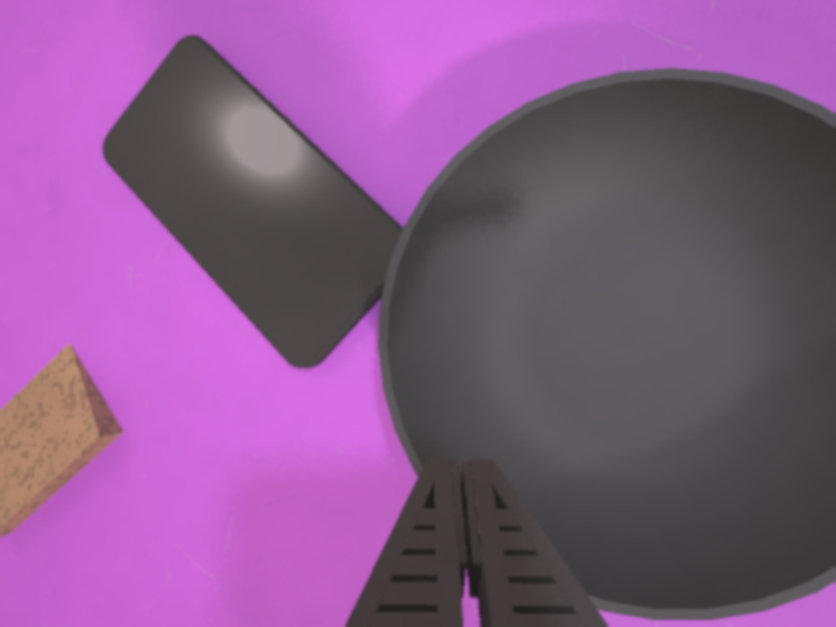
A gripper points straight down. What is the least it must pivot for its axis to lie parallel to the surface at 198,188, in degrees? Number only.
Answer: 90
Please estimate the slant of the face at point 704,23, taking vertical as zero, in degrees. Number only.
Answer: 90
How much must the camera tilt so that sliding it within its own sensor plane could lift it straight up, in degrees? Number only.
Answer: 75
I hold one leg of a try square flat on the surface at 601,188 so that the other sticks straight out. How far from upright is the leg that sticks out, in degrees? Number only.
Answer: 32
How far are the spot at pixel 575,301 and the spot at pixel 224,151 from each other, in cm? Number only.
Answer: 15.2
